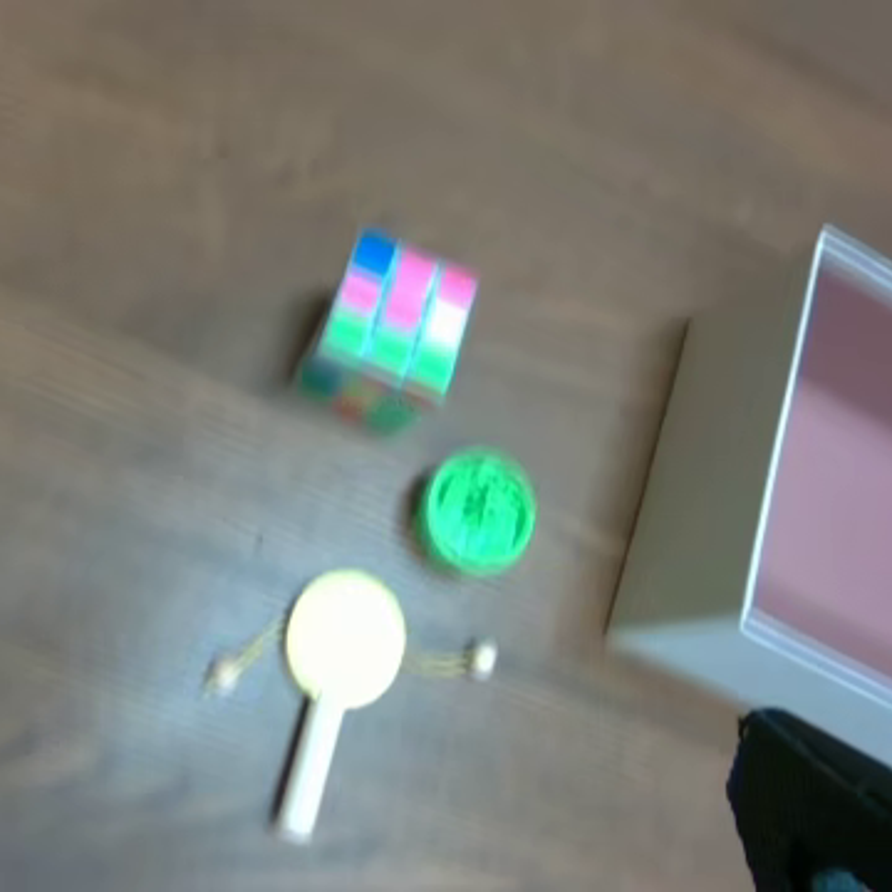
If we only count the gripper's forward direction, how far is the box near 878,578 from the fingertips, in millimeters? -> 288 millimeters
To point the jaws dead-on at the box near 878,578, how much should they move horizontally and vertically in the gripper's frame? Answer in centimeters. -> 28.8 centimeters right and 18.2 centimeters down
